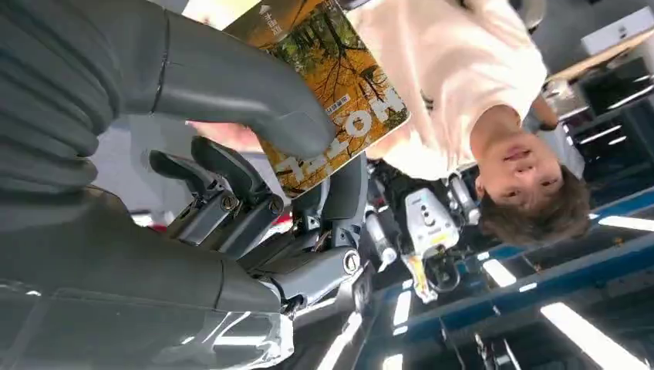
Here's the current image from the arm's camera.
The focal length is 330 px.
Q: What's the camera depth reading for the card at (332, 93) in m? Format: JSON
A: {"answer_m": 0.12}
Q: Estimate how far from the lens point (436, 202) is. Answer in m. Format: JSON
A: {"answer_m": 1.99}
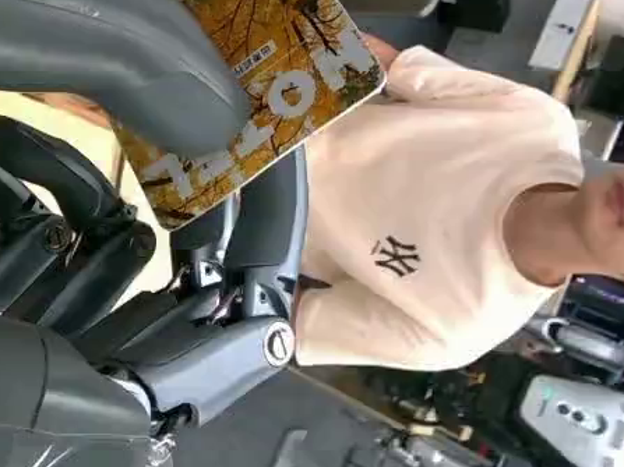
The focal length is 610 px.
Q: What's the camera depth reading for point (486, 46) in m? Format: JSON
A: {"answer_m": 3.28}
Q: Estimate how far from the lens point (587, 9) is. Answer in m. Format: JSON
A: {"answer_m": 2.79}
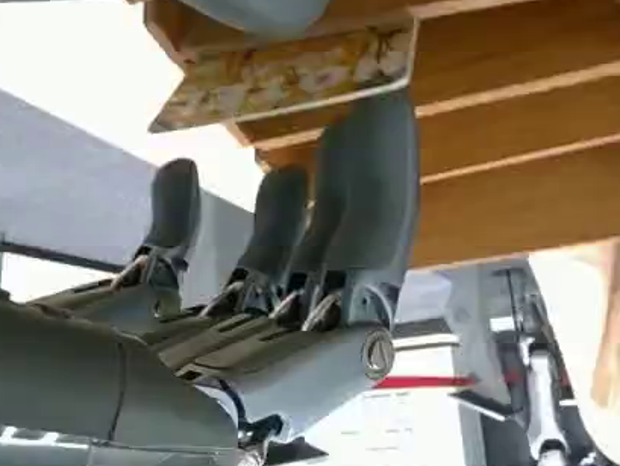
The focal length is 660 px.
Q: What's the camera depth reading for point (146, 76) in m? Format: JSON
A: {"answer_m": 0.35}
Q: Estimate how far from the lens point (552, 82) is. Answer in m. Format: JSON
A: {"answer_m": 0.16}
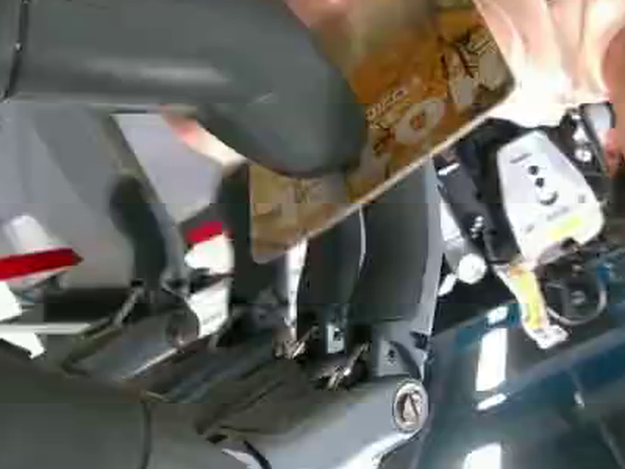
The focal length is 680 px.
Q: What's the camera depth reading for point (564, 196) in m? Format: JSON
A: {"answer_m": 2.02}
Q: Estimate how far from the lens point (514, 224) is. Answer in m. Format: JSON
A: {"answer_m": 2.05}
